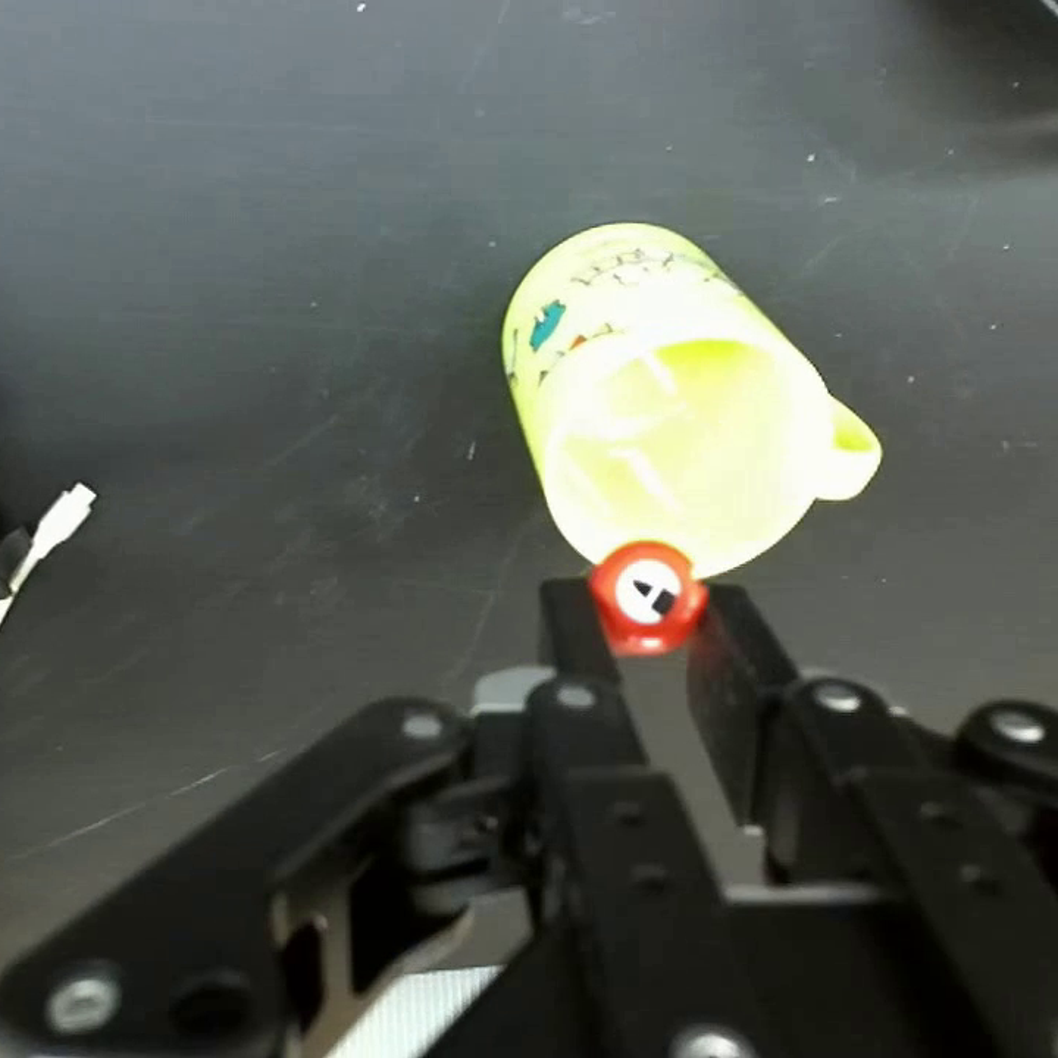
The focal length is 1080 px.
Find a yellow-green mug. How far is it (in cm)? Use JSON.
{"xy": [689, 431], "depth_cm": 38.1}
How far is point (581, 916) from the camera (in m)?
0.086
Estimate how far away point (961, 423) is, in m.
0.436
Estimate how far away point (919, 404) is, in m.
0.429
